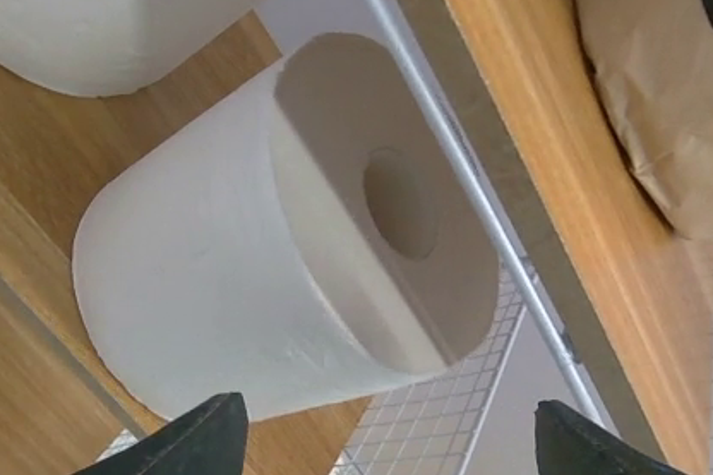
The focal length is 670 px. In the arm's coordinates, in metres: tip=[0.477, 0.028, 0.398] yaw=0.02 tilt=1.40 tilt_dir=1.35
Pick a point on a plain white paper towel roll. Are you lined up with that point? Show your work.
Plain white paper towel roll: pixel (292, 258)
Where the gripper would land if it went straight down: (91, 472)
Gap right in the image ≈ -0.010 m, after correcting for the viewing angle (in raw pixels, the point is right of the landing spot)
Gap up in the image ≈ 0.041 m
Image right, in the arm's axes = (cos(yaw), sin(yaw)) = (cos(0.02), sin(0.02)) = (1.000, 0.020)
Image up, in the arm's axes = (-sin(yaw), cos(yaw)) = (-0.020, 1.000)
Move = gap right * image right + gap up * image up = -0.010 * (1.000, 0.020) + 0.041 * (-0.020, 1.000) = (-0.011, 0.041) m
Target = tip + move = (0.477, 0.028) + (-0.011, 0.041) = (0.466, 0.069) m
Distance to move = sqrt((-0.011)^2 + 0.041^2) = 0.042 m
Lined up (within 0.02 m)? 0.042 >= 0.02, so no
